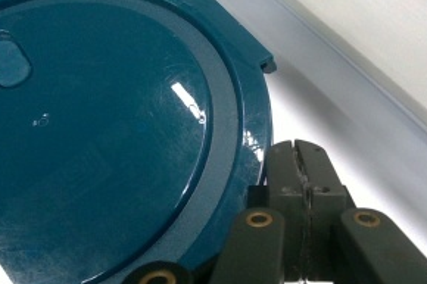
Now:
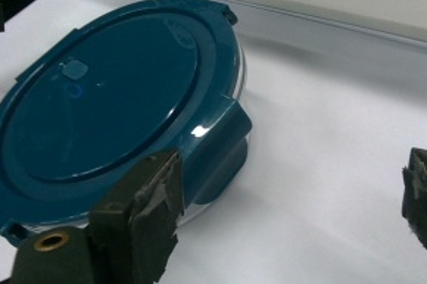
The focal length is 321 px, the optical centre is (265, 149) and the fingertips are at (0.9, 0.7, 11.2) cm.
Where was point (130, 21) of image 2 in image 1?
[123, 4]
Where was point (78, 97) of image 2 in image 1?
out of view
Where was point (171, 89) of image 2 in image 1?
[160, 178]
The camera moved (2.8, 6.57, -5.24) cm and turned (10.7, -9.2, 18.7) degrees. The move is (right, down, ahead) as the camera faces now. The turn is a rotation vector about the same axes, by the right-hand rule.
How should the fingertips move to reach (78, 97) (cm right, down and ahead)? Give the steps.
Same point in image 1: out of view, so can't triangulate
Estimated depth: about 16.6 cm
Right of the camera = (x - centre x) * depth / focal length = (78 - 265) * 16.6 / 321 = -9.7 cm
Down from the camera = (y - centre y) * depth / focal length = (97 - 149) * 16.6 / 321 = -2.7 cm
From the fingertips = (right, down, depth) - fingertips = (-9.7, -2.7, 16.6) - (0.9, 0.7, 11.2) = (-10.6, -3.4, 5.4) cm
Between the fingers? no
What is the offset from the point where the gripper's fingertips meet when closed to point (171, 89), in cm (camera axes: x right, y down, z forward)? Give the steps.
Same point in image 1: (160, 178)
Lens distortion: small
Corrected for the turn = (160, 178) rotated by (-10.7, 9.2, -18.7) degrees = (235, 262)
Disparity in y = 262 - 89 = 173 px
Pixels from centre = 262 - 149 = 113 px
Depth = (focal length * move down - pixels from centre * move ahead) / disparity = (321 * 6.57 - 113 * (-5.24)) / 173 = (2108.97 - (-592.12)) / 173 = 2701.09 / 173 = 15.6 cm
Right of the camera = (x - centre x) * depth / focal length = (171 - 265) * 15.6 / 321 = -4.6 cm
Down from the camera = (y - centre y) * depth / focal length = (89 - 149) * 15.6 / 321 = -2.9 cm
From the fingertips = (right, down, depth) - fingertips = (-4.6, -2.9, 15.6) - (0.9, 0.7, 11.2) = (-5.5, -3.6, 4.4) cm
Between the fingers? no
